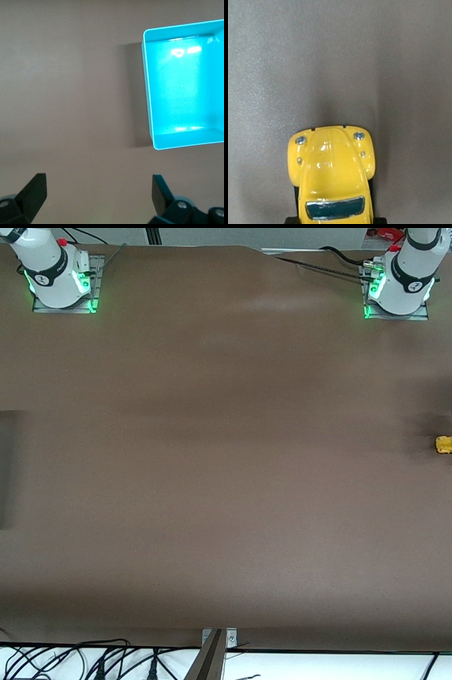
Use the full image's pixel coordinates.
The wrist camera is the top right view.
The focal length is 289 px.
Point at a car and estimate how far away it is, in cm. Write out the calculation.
Pixel: (333, 210)
Edges: (298, 213), (372, 212)
Size in pixels = sqrt((372 - 298)^2 + (213 - 212)^2) = 74 px
Real size ≈ 3.8 cm
Distance from the camera = focal length * real size / size in pixels = 289 * 3.8 / 74 = 14.8 cm
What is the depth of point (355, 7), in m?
0.161
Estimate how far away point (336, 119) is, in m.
0.169
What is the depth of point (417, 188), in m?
0.181
